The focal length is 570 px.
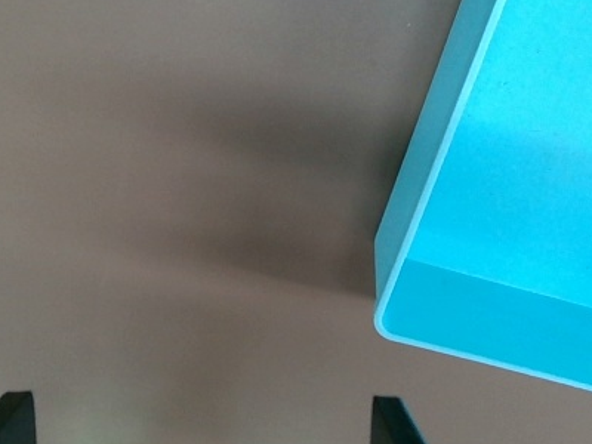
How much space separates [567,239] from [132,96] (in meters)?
0.323

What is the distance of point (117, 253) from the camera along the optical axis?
0.434 meters

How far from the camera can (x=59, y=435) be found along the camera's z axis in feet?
1.664

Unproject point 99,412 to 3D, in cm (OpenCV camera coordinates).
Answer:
(-17.3, 16.7, 49.5)

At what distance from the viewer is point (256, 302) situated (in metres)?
0.448

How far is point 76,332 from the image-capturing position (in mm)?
462

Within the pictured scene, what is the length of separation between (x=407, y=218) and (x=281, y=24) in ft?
0.491

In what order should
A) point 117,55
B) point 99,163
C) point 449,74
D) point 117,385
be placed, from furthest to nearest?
1. point 117,385
2. point 99,163
3. point 117,55
4. point 449,74

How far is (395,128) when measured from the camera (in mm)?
393

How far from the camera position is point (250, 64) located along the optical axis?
0.377m

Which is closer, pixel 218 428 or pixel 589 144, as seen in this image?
pixel 589 144

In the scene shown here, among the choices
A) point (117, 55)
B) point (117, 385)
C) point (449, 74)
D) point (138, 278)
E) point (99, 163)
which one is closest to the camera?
point (449, 74)

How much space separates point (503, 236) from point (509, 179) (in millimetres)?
43

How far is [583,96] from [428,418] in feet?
0.903

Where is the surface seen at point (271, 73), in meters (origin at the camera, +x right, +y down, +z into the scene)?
(-0.017, -0.099, 0.380)

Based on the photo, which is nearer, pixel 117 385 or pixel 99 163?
pixel 99 163

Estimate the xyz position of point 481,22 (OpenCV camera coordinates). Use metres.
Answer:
(0.092, -0.099, 0.290)

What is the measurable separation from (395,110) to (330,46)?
6.1 cm

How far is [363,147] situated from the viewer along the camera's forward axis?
399mm

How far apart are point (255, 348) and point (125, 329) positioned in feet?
0.352

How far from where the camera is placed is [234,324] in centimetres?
45.6

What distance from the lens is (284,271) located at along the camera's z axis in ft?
1.433

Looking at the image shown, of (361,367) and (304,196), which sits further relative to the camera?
(361,367)
